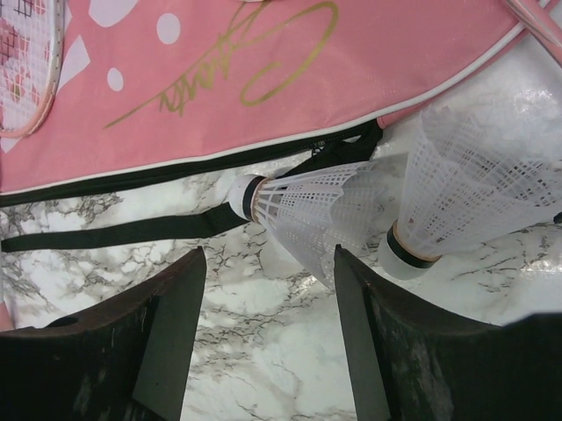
Operator: Please find the distance between the small white shuttlecock at (314,210) and the gripper's fingertips. Give it in m. A rough figure will do. Number only.
Robot: 0.03
